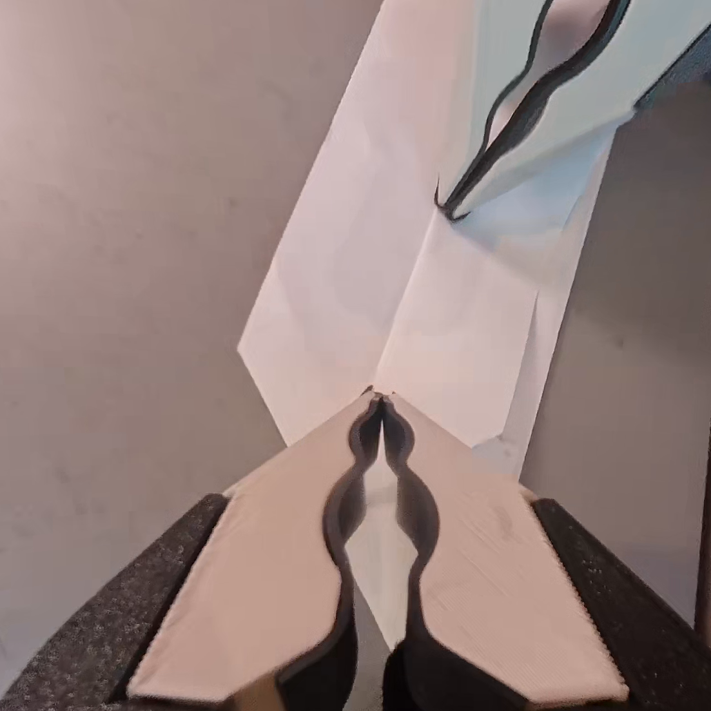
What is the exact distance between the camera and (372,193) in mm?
205

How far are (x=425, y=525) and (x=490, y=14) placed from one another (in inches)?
5.77

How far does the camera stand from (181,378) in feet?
0.56

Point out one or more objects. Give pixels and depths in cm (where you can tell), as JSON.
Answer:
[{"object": "grey table", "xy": [39, 238], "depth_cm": 17.5}, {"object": "smooth grey band", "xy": [642, 372]}, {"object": "folded white paper", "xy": [447, 319], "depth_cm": 19.6}]

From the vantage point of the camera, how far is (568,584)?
0.07 m

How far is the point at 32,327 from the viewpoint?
16.6cm

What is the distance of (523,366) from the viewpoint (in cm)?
19.7

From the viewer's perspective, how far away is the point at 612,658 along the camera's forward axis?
60mm

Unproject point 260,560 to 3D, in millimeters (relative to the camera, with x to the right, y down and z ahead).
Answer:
(-15, 34, 79)

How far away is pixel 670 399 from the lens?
0.674ft

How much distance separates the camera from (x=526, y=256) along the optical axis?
0.694 feet

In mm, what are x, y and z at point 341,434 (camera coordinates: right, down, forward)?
(-2, 19, 115)
